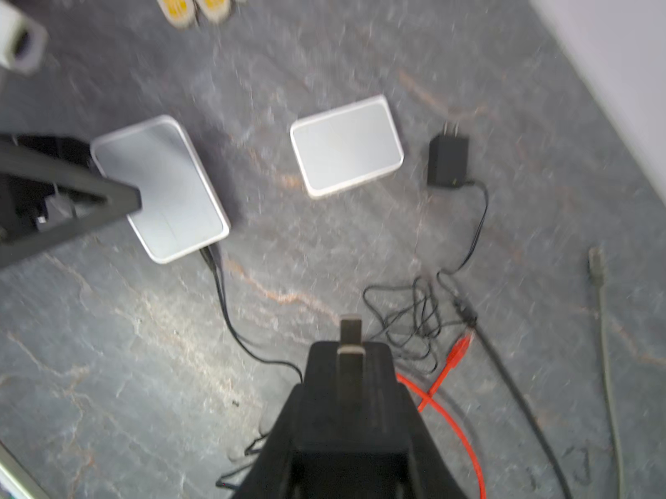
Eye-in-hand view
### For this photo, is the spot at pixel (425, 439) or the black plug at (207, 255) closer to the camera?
The spot at pixel (425, 439)

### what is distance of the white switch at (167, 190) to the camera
About 25.2 centimeters

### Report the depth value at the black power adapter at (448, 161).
About 28.4 centimeters

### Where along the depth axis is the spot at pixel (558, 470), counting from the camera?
About 32.0 centimeters

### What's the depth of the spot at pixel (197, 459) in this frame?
About 28.6 centimeters

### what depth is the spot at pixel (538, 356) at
About 32.1 centimeters

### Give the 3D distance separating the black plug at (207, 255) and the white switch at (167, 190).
About 6.6 centimeters

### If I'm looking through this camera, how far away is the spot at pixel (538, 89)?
About 32.2 centimeters

